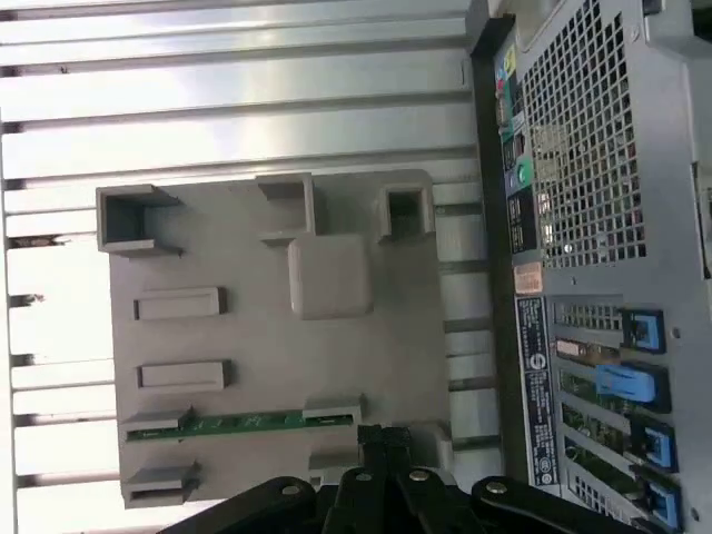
Input: distance from the point at x=149, y=512 to the point at x=591, y=501?
A: 121.6 centimetres B: 26.9 centimetres C: 57.2 centimetres
Output: B
Input: How far does the point at x=18, y=454 lie from the point of view of this shot?
A: 13.6 centimetres B: 61.0 centimetres C: 28.8 centimetres D: 129.0 centimetres
Output: C
Input: What is the depth value of the tray at x=245, y=335?
A: 19.4 centimetres B: 28.6 centimetres
Output: B
Input: Is the gap between the camera and the point at x=503, y=111 smaller than 50 centimetres?
A: No B: Yes
Output: B
Input: Does the camera see the point at x=296, y=130 at a greater distance than the point at x=591, y=501?
A: No B: Yes
Output: B
Input: What depth would a depth sensor at the camera report for the point at x=532, y=441?
A: 27.8 centimetres B: 51.3 centimetres
Output: A
